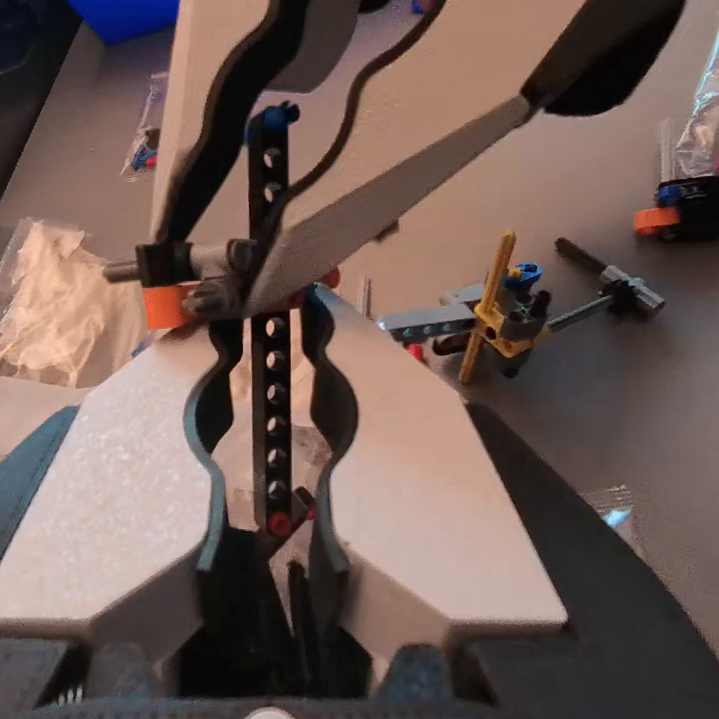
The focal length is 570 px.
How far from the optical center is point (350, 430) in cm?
9.1

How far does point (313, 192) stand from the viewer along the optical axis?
100 mm

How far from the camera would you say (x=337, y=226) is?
104 millimetres

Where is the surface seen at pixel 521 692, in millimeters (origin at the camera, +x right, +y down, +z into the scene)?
(15, 33, 60)

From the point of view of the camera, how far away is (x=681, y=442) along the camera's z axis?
8.59 inches

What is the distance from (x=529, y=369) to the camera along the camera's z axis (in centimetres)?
24.2

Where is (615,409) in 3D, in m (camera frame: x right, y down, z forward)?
(0.090, 0.018, 0.228)

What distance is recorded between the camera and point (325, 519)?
75 millimetres

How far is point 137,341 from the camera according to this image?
29.6cm

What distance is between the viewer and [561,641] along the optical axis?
6.6 centimetres

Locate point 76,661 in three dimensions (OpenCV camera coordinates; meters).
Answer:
(-0.031, 0.032, 0.058)

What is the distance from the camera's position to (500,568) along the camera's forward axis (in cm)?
7.2
